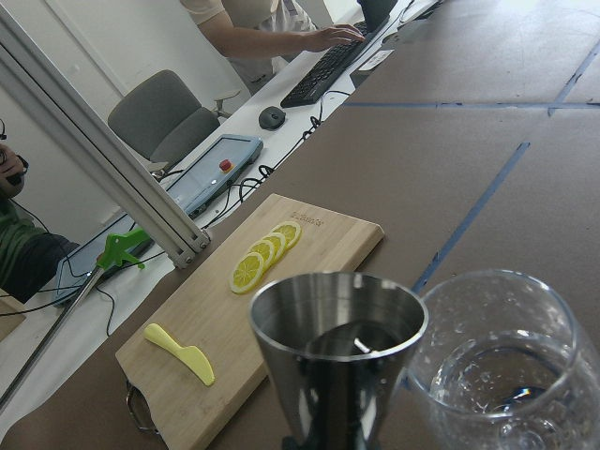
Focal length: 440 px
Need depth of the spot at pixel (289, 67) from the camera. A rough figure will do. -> Around 153 centimetres.
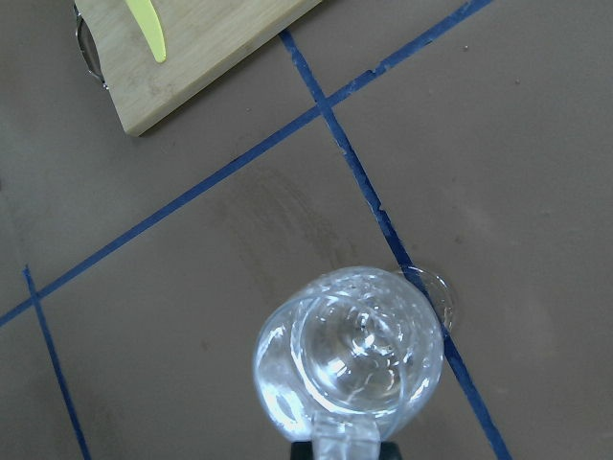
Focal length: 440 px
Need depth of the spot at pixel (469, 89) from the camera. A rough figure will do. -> Around 34 centimetres.
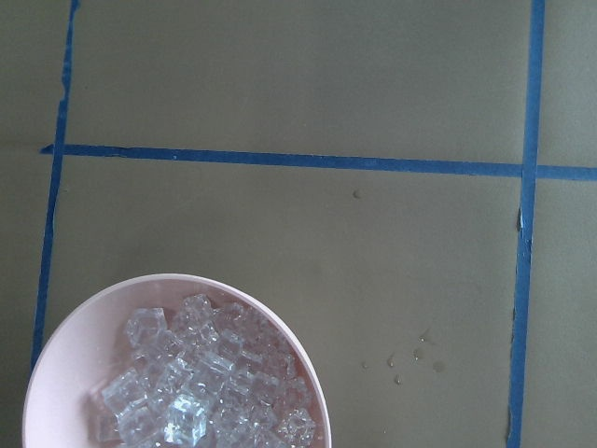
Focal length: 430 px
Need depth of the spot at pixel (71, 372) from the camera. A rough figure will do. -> Around 31 centimetres.
